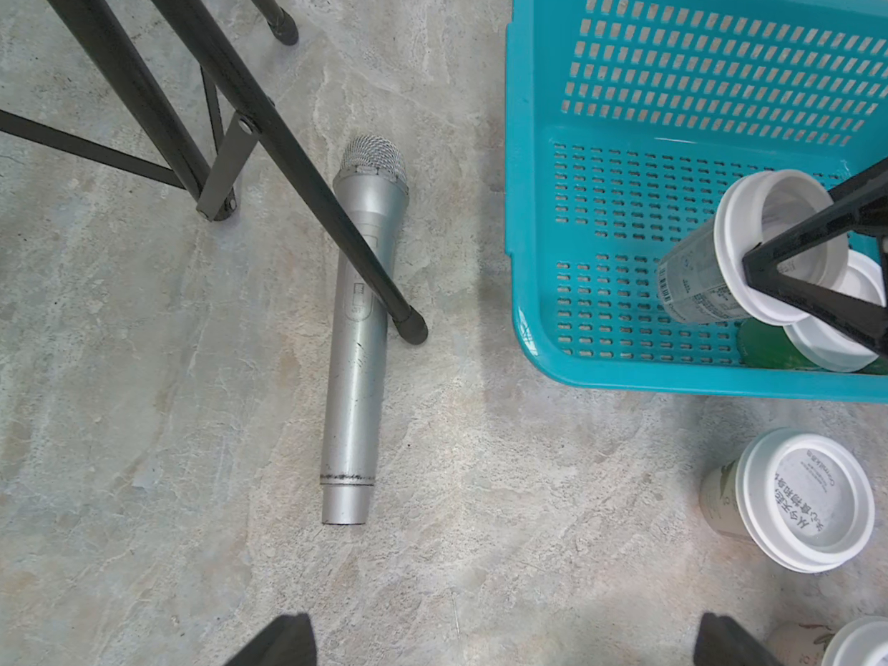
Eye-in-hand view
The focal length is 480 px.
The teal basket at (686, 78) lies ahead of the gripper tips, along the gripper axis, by 33.7 cm.
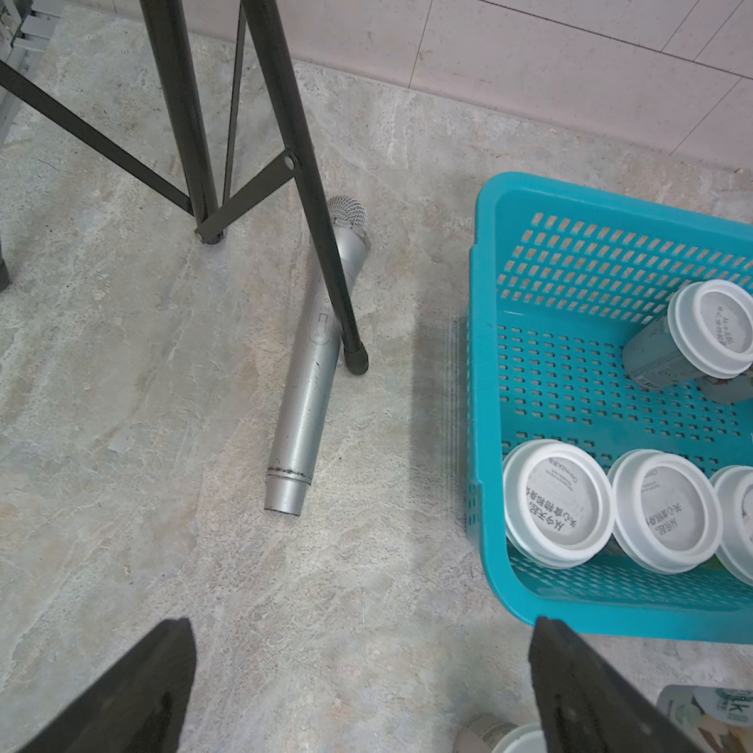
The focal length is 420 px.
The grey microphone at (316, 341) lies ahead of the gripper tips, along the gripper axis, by 22.1 cm.
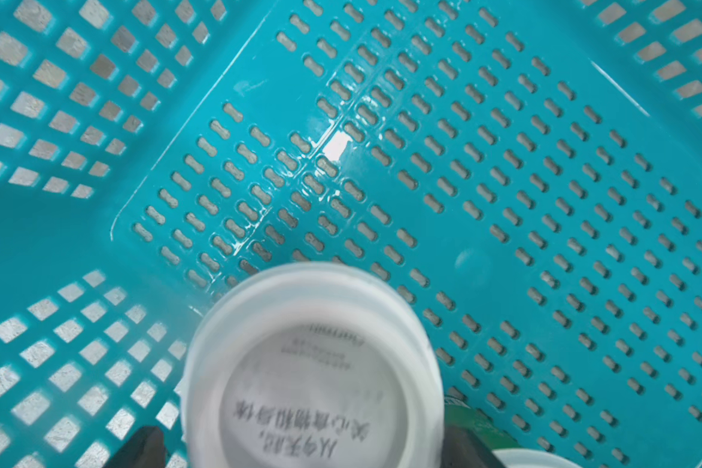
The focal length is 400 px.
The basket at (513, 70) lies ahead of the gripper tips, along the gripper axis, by 12.6 cm.
